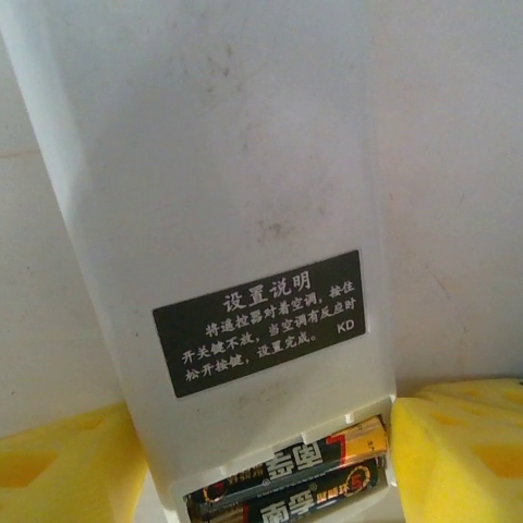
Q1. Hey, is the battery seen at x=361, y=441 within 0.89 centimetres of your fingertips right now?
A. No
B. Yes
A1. A

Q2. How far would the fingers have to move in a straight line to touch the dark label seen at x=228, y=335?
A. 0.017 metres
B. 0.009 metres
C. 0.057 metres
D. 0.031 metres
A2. D

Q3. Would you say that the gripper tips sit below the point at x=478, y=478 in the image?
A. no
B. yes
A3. A

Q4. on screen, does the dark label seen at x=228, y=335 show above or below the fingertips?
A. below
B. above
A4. B

